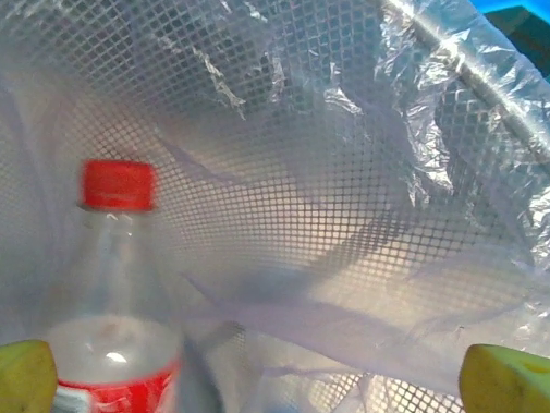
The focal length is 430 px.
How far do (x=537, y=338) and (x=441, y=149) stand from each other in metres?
0.06

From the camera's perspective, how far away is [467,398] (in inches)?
3.66

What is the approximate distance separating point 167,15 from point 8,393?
103 mm

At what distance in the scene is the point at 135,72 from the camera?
13.7 centimetres

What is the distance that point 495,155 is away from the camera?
0.402 ft

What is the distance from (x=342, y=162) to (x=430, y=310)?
0.189 feet

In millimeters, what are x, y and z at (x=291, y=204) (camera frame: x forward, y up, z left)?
(173, 1, -6)

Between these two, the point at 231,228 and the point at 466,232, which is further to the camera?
the point at 231,228

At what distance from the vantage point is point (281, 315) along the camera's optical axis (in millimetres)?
198

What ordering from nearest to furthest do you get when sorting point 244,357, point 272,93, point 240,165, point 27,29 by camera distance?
point 27,29
point 272,93
point 240,165
point 244,357

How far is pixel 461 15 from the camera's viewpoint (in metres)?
0.12

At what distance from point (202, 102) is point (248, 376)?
14.2cm

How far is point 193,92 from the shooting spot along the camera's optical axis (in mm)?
143

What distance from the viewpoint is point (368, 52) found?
12.2cm

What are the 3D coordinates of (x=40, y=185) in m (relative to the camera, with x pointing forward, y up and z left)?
(0.167, 0.008, 0.095)

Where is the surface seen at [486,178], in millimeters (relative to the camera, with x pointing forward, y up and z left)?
(126, 8, -61)

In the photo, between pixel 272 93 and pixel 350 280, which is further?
pixel 350 280

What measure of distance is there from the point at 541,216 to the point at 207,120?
0.11m

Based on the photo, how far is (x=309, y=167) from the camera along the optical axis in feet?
0.52

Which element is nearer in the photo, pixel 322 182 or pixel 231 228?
pixel 322 182

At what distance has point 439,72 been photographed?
12.0cm

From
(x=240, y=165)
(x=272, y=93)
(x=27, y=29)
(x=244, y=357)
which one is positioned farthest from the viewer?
(x=244, y=357)
